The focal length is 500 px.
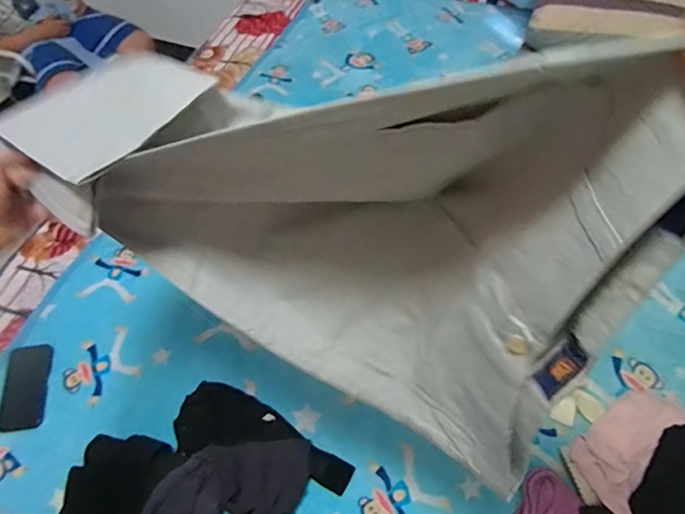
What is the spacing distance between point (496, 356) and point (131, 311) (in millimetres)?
894

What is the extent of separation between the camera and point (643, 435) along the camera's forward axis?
0.941 metres

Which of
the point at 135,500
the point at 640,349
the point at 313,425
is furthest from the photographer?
the point at 640,349

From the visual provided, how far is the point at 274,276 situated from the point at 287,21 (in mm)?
1474

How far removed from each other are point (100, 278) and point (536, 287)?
1.032m

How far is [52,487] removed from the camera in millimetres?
895

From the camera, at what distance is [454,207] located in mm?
497

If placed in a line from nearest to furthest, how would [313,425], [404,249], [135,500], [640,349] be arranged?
[404,249]
[135,500]
[313,425]
[640,349]

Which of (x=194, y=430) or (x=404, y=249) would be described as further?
(x=194, y=430)

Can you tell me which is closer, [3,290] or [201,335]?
[201,335]

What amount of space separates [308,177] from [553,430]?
78.2cm

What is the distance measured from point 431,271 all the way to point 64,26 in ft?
6.594

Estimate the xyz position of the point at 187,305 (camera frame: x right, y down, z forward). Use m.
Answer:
(-0.332, 0.104, 1.076)

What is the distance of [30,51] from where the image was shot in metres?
1.911

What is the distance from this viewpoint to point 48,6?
6.255ft

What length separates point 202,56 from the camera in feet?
5.413

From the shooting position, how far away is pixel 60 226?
122.6cm

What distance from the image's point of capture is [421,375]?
0.551 m

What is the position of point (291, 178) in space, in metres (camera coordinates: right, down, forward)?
(-0.046, -0.071, 0.455)

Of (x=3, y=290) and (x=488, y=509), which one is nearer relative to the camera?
(x=488, y=509)

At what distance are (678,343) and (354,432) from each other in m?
0.694

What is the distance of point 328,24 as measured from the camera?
175.1 cm

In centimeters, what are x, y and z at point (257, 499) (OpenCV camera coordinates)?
(-14.7, 41.7, 86.5)
